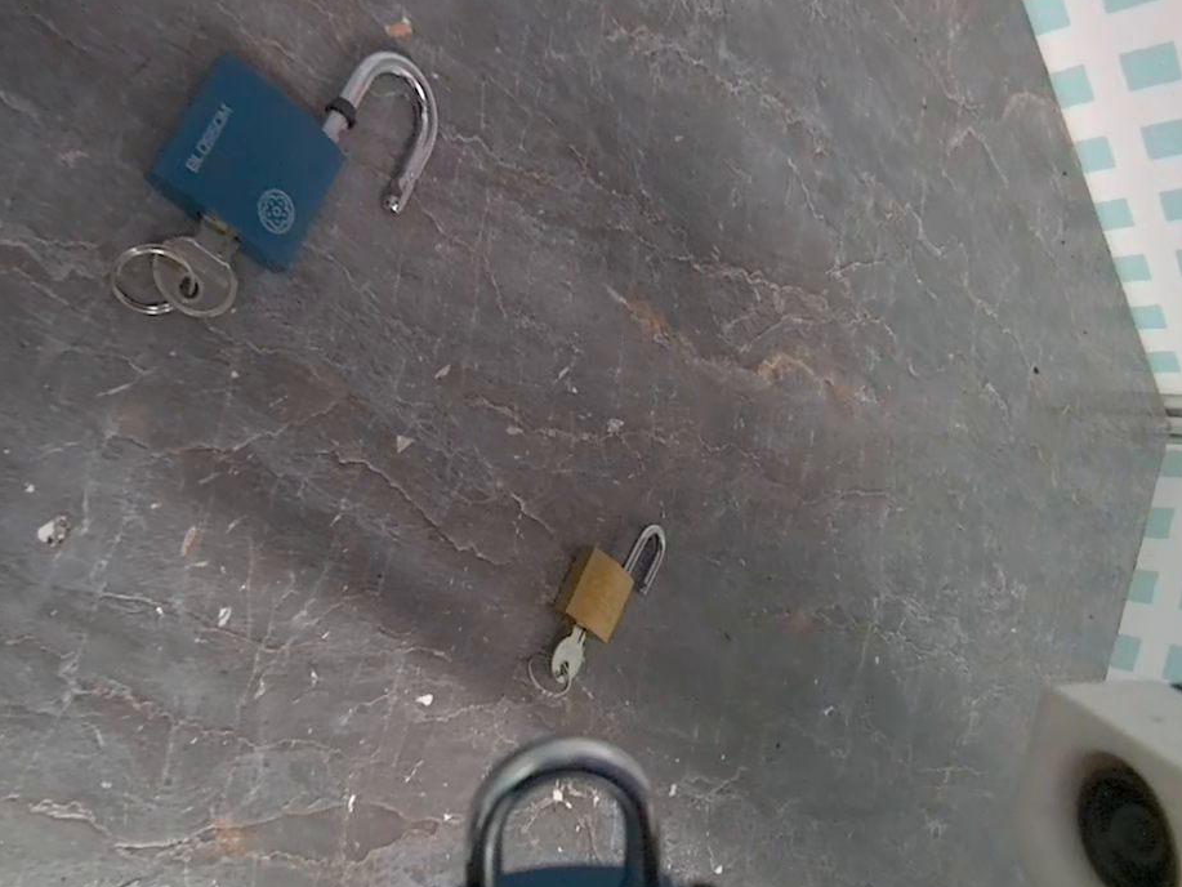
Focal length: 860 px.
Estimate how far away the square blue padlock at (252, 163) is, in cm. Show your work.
Physical span ≈ 3.5 cm
Opposite edges: (215, 218), (295, 101)
Apparent span = sqrt((295 - 215)^2 + (218 - 101)^2) = 142 px
Distance = focal length * physical span / apparent span = 860 * 3.5 / 142 = 21.2 cm
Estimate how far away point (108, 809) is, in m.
0.213
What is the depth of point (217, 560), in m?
0.227
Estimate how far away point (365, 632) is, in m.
0.256
